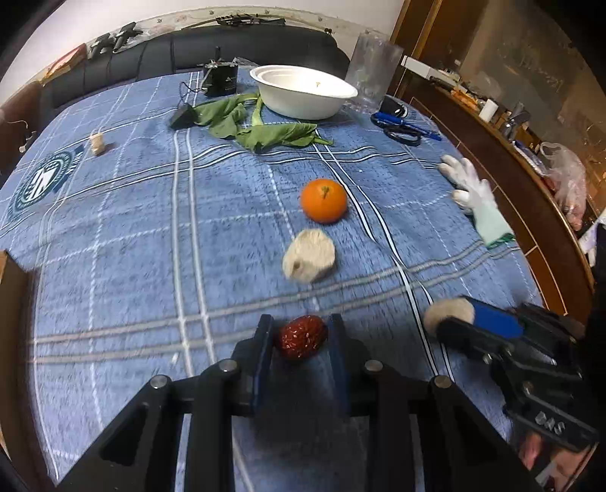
Side to side, the width of the small beige block at pixel [308, 260] is about 3.6 cm.
Taking depth into account, the small beige block at pixel [308, 260] and the white glove at pixel [474, 197] are 23.8 cm apart.
Measured from the camera, the small beige block at pixel [308, 260] is 13.4 cm away.
The range from the camera to the white glove at pixel [474, 197] is 21.8 cm.
